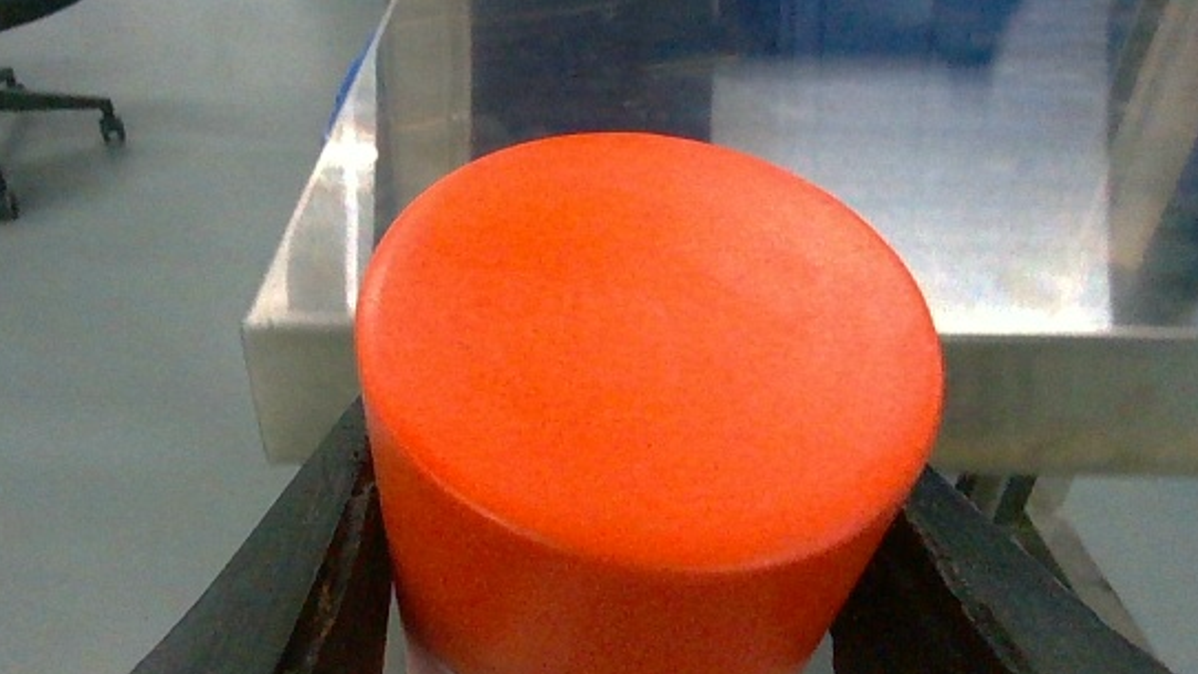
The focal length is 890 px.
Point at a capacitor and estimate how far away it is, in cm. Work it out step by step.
Pixel: (648, 363)
Edge pixels: (370, 436), (936, 436)
Apparent span = 936 - 370 = 566 px
Actual span ≈ 4.1 cm
Distance = focal length × actual span / apparent span = 890 × 4.1 / 566 = 6.4 cm
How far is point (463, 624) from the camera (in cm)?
7.1
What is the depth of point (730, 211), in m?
0.072
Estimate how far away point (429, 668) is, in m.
0.082
